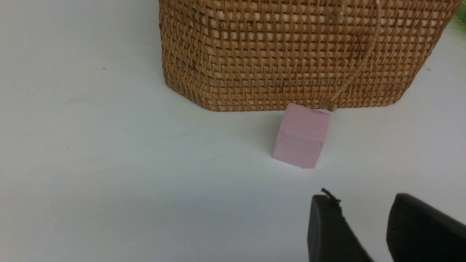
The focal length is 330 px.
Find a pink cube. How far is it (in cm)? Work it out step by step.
Location: (304, 123)
Endpoints: (293, 164), (309, 108)
Size in pixels = √((309 - 293)² + (164 - 108)²) = 58 px
Real size ≈ 4.6 cm
Distance from the camera = focal length × real size / size in pixels = 330 × 4.6 / 58 = 26.2 cm
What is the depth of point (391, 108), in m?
0.332
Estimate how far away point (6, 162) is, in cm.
24.3
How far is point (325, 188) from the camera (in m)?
0.254
